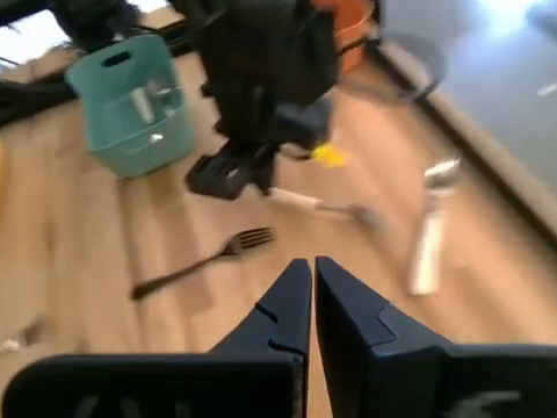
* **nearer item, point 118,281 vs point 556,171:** point 118,281
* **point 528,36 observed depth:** 1703 millimetres
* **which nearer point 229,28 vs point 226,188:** point 229,28
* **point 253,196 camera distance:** 461 millimetres
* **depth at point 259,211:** 448 millimetres
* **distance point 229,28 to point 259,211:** 225 millimetres
